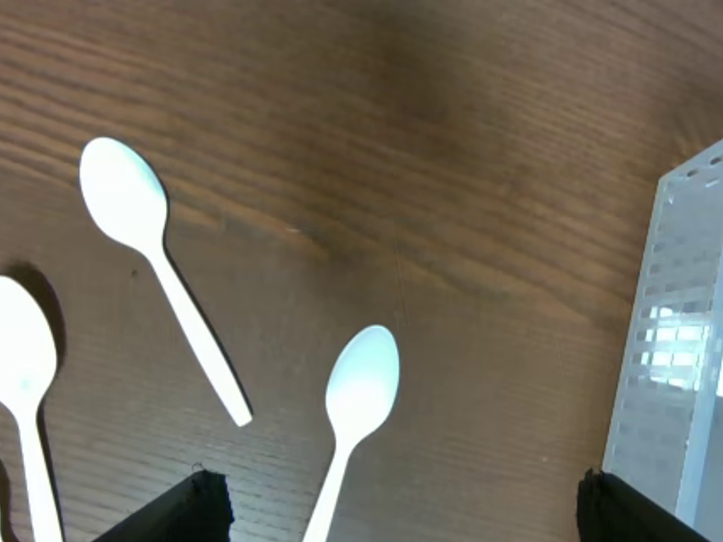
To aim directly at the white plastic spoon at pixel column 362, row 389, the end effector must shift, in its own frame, down.
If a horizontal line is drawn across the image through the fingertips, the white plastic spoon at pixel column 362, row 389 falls above it.
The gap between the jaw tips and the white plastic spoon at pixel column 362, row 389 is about 208 millimeters.
